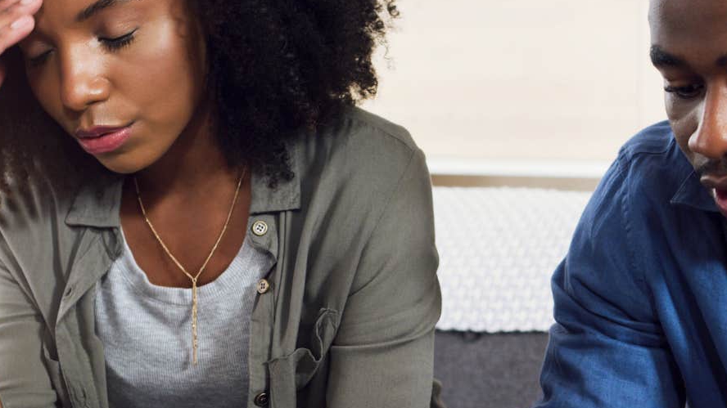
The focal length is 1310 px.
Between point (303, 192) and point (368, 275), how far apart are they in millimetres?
113

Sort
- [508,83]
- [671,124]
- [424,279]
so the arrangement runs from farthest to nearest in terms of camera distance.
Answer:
[508,83]
[424,279]
[671,124]

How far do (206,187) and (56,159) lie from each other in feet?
0.51

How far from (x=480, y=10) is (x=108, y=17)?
5.91 ft

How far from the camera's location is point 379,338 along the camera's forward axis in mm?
1149

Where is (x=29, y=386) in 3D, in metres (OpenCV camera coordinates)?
(-0.31, 0.17, 1.27)

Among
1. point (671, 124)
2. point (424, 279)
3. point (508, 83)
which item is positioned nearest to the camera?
point (671, 124)

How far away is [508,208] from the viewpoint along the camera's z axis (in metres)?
1.93

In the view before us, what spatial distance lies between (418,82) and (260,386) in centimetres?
185

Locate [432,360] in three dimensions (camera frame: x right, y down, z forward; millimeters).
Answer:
(63, 144, 1203)

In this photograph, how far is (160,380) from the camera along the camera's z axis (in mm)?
1221

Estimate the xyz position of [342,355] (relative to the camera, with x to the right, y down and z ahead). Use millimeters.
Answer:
(-18, 133, 1154)

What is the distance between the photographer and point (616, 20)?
2.73 m

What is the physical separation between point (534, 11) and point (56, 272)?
5.68ft

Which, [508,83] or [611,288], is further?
[508,83]

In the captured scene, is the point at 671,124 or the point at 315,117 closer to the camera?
the point at 671,124

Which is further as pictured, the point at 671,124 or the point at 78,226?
the point at 78,226

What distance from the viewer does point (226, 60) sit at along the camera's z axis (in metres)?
1.22

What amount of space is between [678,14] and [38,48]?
0.57 m

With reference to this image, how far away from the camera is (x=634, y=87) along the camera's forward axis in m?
2.71

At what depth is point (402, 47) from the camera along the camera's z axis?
2981 millimetres

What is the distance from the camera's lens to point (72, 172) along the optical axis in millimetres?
1324

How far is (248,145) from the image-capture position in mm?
1255
